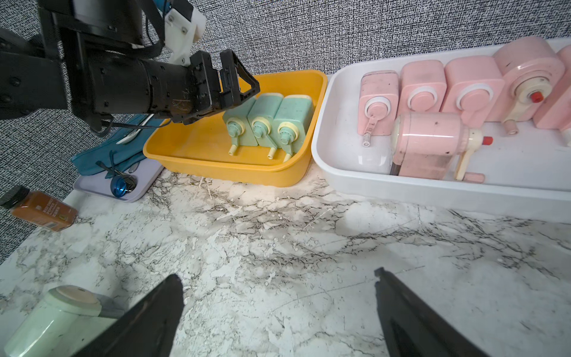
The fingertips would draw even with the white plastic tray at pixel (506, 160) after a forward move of 0.185 m.
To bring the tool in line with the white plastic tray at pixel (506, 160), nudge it right.
